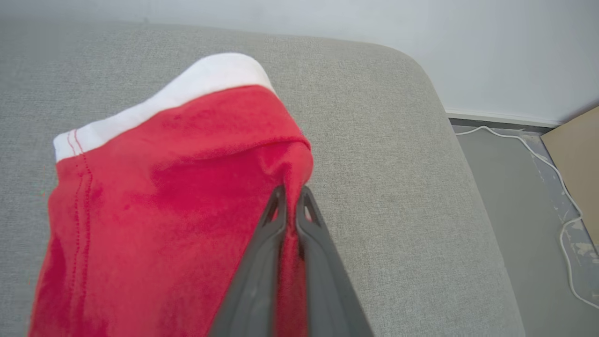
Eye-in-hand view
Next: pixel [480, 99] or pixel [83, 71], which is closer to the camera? Pixel [83, 71].
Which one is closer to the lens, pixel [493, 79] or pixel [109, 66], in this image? Pixel [109, 66].
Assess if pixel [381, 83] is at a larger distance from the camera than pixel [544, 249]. No.
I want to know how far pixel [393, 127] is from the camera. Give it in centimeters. Approximately 26.8 cm.
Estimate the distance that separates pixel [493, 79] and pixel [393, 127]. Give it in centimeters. Approximately 50.5 cm.
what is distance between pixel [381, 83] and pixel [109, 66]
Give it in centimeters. Approximately 30.9 cm.
